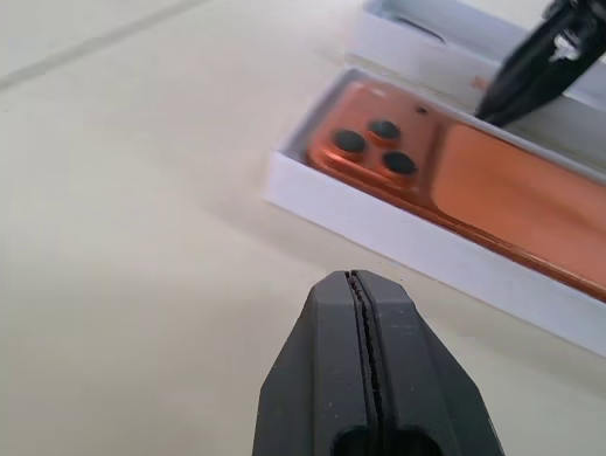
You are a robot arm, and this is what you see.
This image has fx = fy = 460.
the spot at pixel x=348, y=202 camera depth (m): 0.155
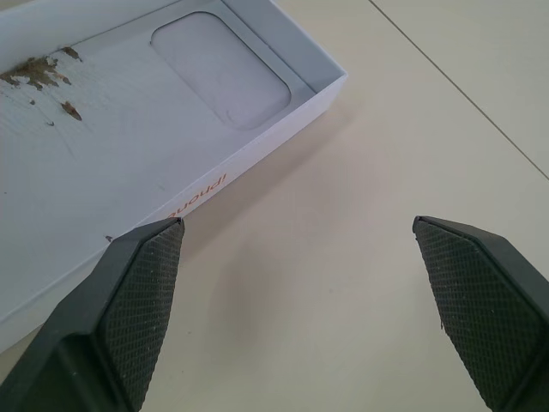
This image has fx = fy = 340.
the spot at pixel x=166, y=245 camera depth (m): 0.086
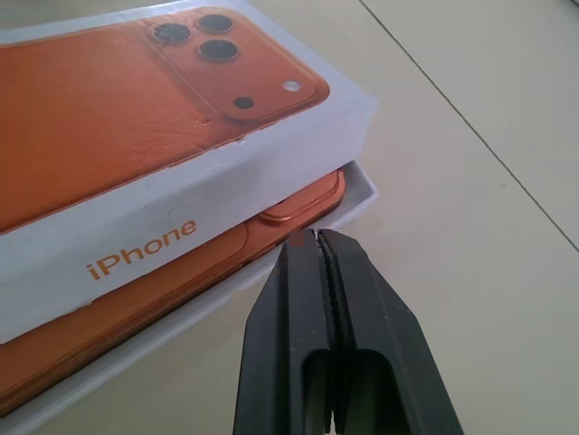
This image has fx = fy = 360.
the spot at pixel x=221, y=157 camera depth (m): 0.105
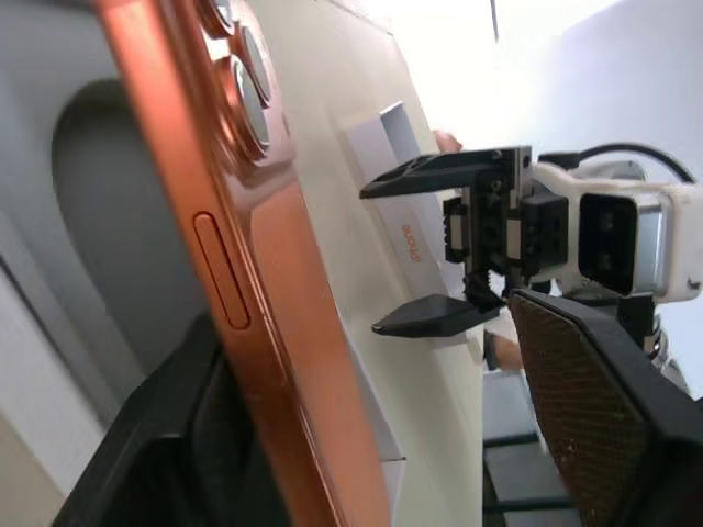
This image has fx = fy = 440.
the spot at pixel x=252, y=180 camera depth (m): 0.073
